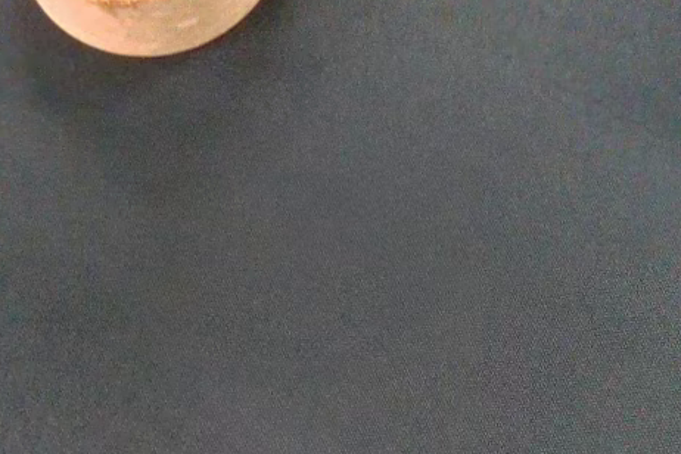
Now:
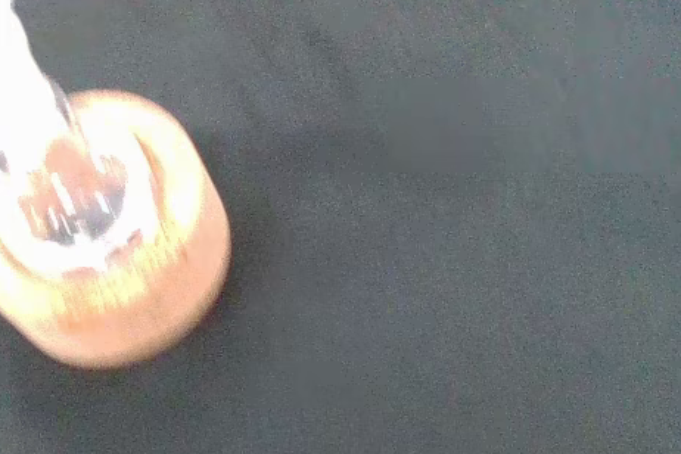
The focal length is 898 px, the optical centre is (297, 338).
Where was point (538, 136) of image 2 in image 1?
out of view
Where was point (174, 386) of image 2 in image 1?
[208, 89]
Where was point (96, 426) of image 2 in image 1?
[120, 120]
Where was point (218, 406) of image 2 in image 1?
[255, 116]
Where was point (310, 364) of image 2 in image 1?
[357, 85]
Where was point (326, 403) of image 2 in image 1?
[371, 129]
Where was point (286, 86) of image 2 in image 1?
out of view
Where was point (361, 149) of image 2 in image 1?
out of view
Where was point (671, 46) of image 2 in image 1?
out of view
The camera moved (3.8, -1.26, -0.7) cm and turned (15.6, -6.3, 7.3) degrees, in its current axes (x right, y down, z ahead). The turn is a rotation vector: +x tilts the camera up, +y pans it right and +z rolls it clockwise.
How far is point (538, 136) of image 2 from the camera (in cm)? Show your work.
Match in image 1: out of view, so can't triangulate
Depth by eye ≈ 29.5 cm
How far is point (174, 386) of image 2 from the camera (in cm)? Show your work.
Match in image 1: (208, 89)
Lens distortion: small
With the camera's turn undone = (208, 89) rotated by (-15.6, 6.3, -7.3) degrees = (294, 346)
Parallax in x = 294 − 174 = 120 px
Pixels from centre = 294 − 297 = -3 px
Depth = (focal length × move right − pixels from centre × move ahead) ÷ parallax = (898 × 3.8 − (-3) × (-0.7)) ÷ 120 = (3412.4 − 2.1) ÷ 120 = 3410.3 ÷ 120 = 28.4 cm
